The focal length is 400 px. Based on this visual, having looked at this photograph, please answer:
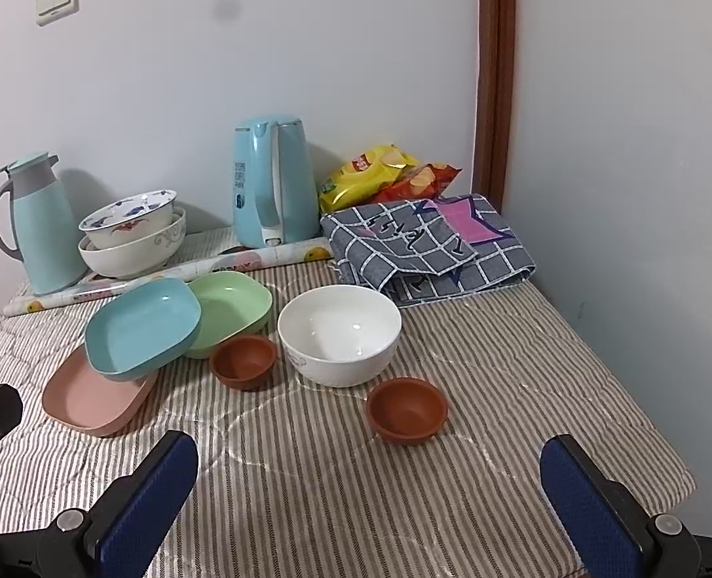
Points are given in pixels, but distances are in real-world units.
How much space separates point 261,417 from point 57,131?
0.66m

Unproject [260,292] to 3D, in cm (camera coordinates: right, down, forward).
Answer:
(-12.2, 0.3, 50.5)

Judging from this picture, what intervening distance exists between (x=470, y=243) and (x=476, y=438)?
1.028 feet

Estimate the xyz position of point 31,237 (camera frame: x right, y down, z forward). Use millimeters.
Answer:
(-547, -100, 514)

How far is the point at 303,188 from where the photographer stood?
61.8 centimetres

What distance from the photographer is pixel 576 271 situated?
0.60 meters

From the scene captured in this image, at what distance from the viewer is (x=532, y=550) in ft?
0.80

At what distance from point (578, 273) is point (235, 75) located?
675 mm

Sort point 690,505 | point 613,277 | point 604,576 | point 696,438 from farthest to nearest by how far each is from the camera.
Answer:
point 613,277
point 696,438
point 690,505
point 604,576

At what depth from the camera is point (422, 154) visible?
0.78 metres

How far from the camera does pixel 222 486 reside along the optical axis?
0.30 m

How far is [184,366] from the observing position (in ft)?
1.40

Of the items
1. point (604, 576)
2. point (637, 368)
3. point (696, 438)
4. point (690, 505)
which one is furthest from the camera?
point (637, 368)

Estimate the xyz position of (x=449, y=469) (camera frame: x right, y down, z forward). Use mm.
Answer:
(80, 154, 314)

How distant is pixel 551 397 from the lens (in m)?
0.38

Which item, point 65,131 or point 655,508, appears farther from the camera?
point 65,131

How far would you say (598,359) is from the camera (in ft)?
1.37

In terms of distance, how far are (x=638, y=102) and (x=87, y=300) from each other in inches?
33.61

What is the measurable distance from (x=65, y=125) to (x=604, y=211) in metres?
0.93

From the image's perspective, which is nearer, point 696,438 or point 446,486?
point 446,486

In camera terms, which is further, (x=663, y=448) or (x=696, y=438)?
(x=696, y=438)

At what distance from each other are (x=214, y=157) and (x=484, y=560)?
2.364 feet

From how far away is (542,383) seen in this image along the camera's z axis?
0.39 metres
